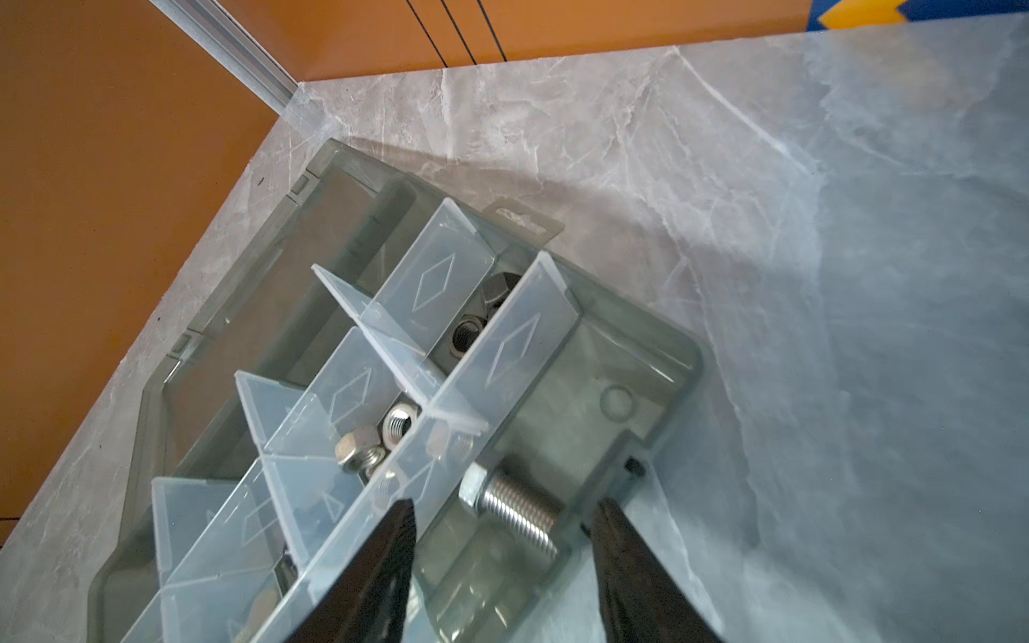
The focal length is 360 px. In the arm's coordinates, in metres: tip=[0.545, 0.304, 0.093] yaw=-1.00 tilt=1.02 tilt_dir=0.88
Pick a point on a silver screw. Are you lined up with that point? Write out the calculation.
Silver screw: pixel (491, 492)
Going straight down, the gripper lands at: (567, 515)
Error right in the image ≈ -0.031 m
Error up in the image ≈ 0.008 m
Image right, in the arm's axes = (cos(yaw), sin(yaw)) = (cos(-1.00), sin(-1.00)) = (0.540, -0.841)
Image up, in the arm's axes = (-sin(yaw), cos(yaw)) = (0.841, 0.540)
Move = error right × image right + error up × image up = -0.031 × (0.540, -0.841) + 0.008 × (0.841, 0.540) = (-0.010, 0.030) m
New position = tip + move = (0.545, 0.304) + (-0.010, 0.030) = (0.535, 0.334) m
Length of the move = √((-0.010)² + 0.030²) = 0.032 m
Lined up (within 0.02 m)? 0.032 ≥ 0.02, so no
